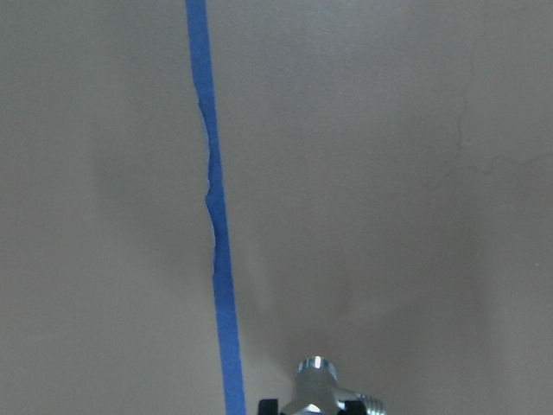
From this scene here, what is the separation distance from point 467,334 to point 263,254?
0.11m

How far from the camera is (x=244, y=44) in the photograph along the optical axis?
197mm

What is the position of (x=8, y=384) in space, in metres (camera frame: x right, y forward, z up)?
(-0.141, 0.207, -0.093)

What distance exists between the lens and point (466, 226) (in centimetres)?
19.2

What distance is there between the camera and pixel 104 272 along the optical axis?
203mm

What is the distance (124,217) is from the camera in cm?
20.2

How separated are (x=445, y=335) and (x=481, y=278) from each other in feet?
0.11

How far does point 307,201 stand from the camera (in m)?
0.20

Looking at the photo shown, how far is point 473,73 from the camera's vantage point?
19.1 centimetres

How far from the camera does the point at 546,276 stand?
19.0 cm

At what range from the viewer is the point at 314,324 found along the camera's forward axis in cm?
19.7

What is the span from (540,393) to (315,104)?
17.7 cm

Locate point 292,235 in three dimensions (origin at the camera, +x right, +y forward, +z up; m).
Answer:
(0.008, 0.197, -0.015)

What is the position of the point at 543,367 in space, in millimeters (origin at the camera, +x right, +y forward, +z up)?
(128, 191, -78)

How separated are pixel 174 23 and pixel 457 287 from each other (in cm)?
19.0

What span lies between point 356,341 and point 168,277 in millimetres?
99

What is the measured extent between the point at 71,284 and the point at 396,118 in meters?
0.18

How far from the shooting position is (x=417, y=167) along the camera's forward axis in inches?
7.61
